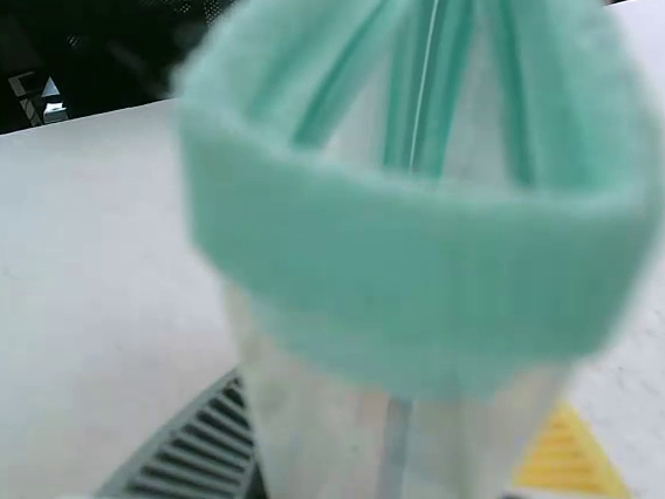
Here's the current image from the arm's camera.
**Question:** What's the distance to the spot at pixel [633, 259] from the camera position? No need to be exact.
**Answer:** About 242 mm.

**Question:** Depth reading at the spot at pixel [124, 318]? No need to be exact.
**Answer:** About 286 mm.

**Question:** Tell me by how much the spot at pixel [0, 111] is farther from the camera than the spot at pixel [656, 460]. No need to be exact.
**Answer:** About 1025 mm.

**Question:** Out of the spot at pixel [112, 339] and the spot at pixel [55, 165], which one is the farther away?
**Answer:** The spot at pixel [55, 165].

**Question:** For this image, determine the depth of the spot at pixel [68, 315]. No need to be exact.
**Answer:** About 289 mm.

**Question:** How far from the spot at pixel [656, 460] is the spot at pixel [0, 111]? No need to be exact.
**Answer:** About 1428 mm.

